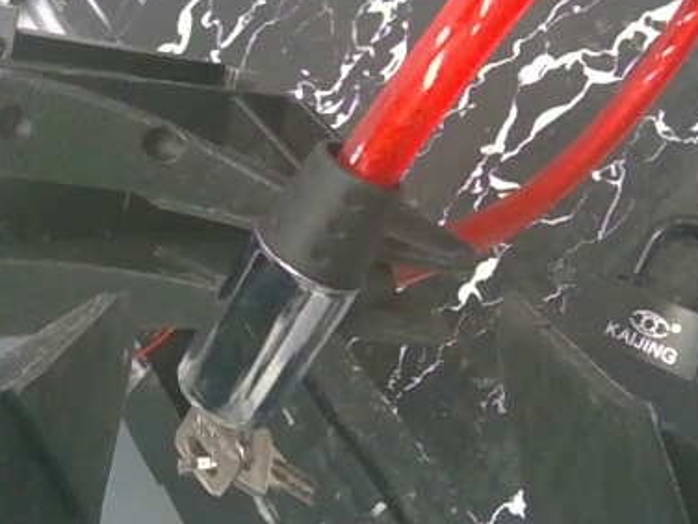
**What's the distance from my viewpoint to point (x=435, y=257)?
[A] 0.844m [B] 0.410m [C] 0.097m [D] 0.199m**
[D] 0.199m

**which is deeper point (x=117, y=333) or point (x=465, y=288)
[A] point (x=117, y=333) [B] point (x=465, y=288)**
[B] point (x=465, y=288)

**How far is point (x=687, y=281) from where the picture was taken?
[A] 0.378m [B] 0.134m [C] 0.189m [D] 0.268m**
[A] 0.378m

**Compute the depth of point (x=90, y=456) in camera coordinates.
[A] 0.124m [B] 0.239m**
[A] 0.124m

